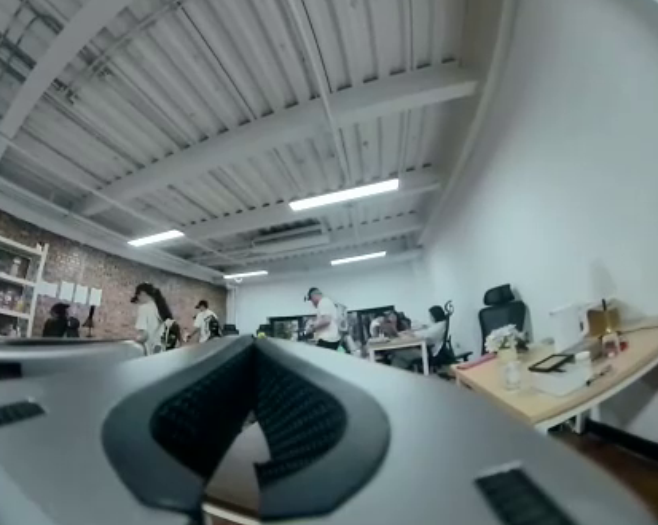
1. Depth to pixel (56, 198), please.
2.18 m from the camera.
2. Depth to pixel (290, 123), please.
1.92 m from the camera.
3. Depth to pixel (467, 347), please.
3.99 m from the camera.
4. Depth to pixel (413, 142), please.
2.90 m from the camera.
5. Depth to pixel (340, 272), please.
5.78 m from the camera.
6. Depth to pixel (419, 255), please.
5.59 m from the camera.
